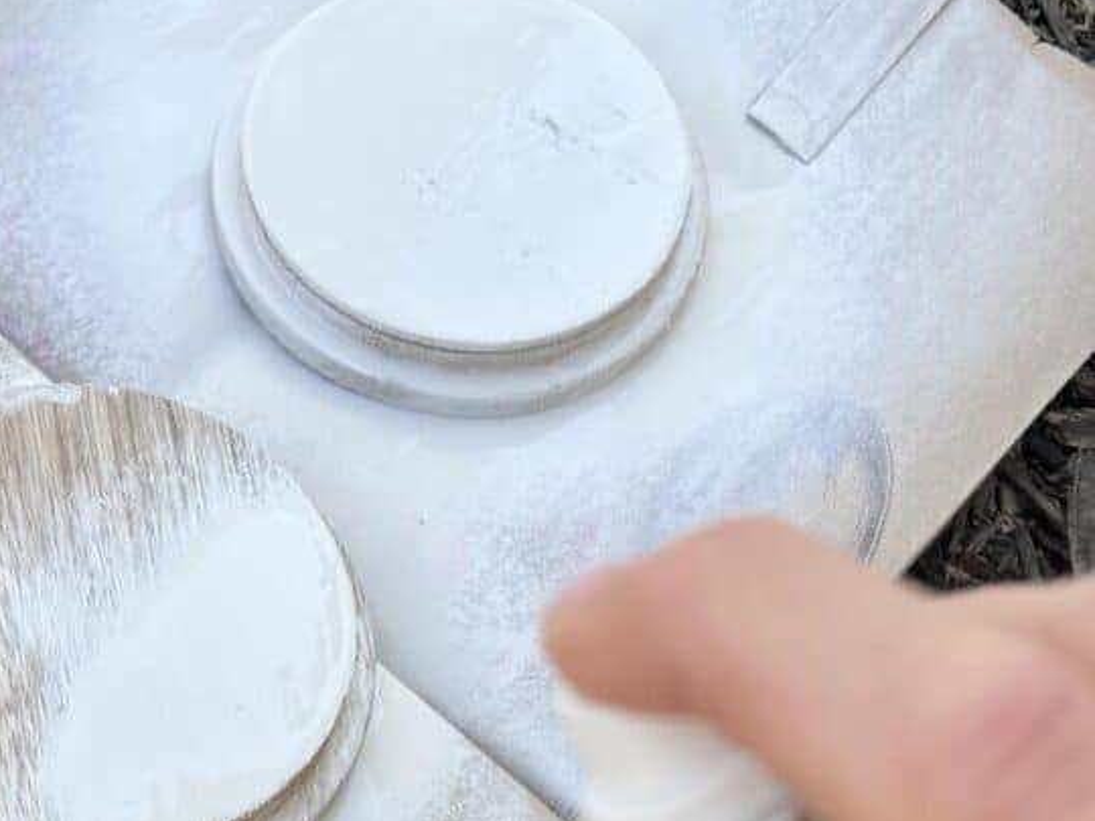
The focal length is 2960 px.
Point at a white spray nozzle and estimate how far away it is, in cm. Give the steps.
Location: (664, 785)
Edges: (562, 714), (785, 811)
Size in the image = √((785 - 562)² + (811 - 714)²) = 243 px
Real size ≈ 2.8 cm
Depth = focal length × real size / size in the image = 2960 × 2.8 / 243 = 34.1 cm
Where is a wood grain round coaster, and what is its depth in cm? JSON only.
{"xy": [80, 655], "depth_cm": 49.2}
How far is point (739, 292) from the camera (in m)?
0.570
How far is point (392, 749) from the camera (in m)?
0.513
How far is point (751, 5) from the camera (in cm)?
59.6
